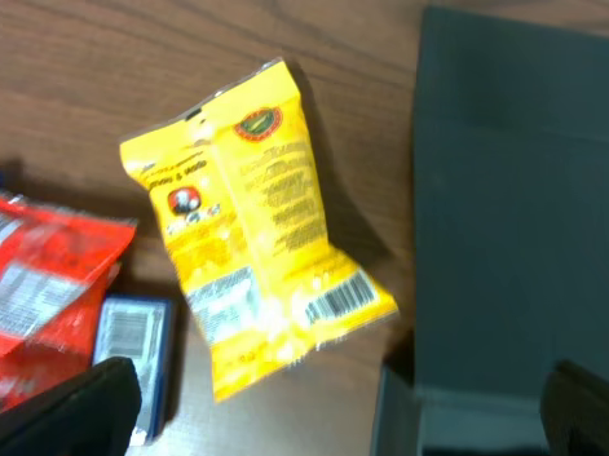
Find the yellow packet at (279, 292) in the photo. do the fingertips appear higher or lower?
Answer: lower
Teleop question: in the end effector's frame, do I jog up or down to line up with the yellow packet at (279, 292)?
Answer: down
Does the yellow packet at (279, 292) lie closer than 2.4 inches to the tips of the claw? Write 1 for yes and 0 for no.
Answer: 0
